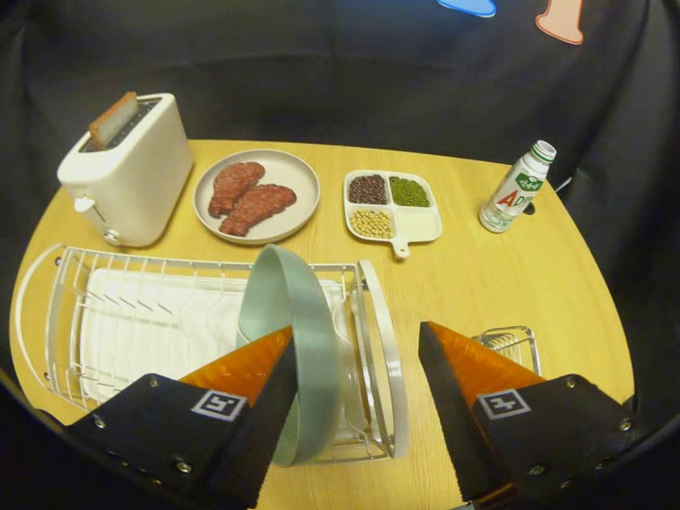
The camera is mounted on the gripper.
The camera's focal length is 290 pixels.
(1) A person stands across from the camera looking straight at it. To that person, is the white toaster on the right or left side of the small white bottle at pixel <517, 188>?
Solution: right
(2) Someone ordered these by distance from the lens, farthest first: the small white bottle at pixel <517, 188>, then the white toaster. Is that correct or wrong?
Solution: correct
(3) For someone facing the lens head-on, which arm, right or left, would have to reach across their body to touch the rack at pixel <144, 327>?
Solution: left
